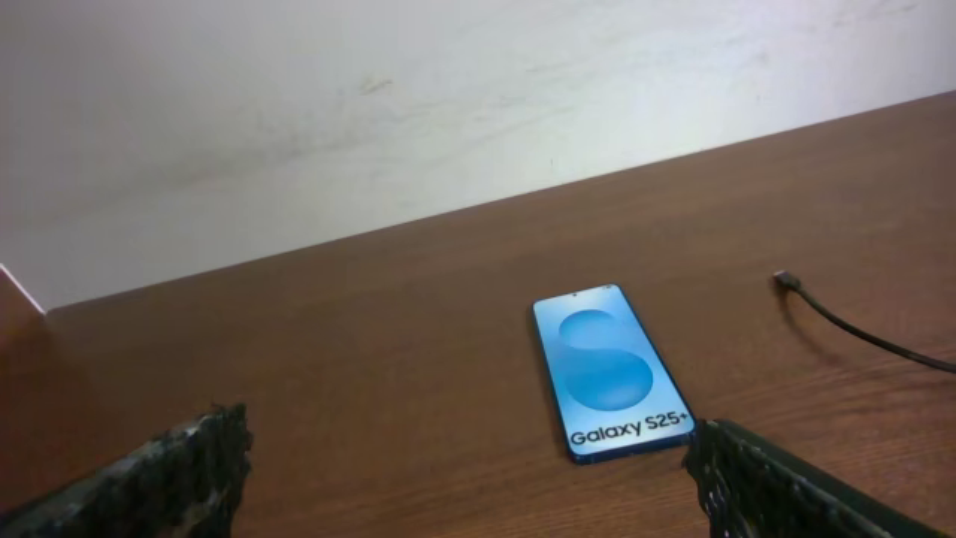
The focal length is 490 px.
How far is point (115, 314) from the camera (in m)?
0.591
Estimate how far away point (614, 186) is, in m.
0.588
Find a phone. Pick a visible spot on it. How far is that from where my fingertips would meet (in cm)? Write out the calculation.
Where the fingertips would meet: at (474, 441), depth ≈ 9.5 cm
Phone: at (622, 405), depth ≈ 30.0 cm
Ahead = object depth - fingertip depth = 30.0 - 9.5 = 20.5 cm
Right of the fingertips ≈ 9.0 cm
Down from the fingertips ≈ 5.1 cm
Total distance = sqrt(ahead^2 + right^2 + down^2) = sqrt(20.5^2 + 9.0^2 + 5.1^2) = 23.0 cm
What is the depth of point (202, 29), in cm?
50.6
